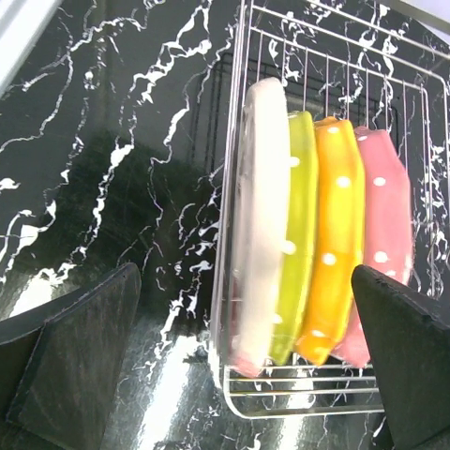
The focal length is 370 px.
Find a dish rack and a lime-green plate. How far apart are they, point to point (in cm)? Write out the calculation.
Dish rack: pixel (338, 65), depth ≈ 48.2 cm
Lime-green plate: pixel (299, 247), depth ≈ 19.7 cm
Offset in the image plane ≈ 24.4 cm
Depth offset = 48.2 - 19.7 = 28.5 cm
Straight-line distance = √(offset in the image plane² + depth offset²) = √(24.4² + 28.5²) = 37.5 cm
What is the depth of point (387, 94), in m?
0.509
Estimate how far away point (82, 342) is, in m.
0.098
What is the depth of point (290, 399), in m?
0.382
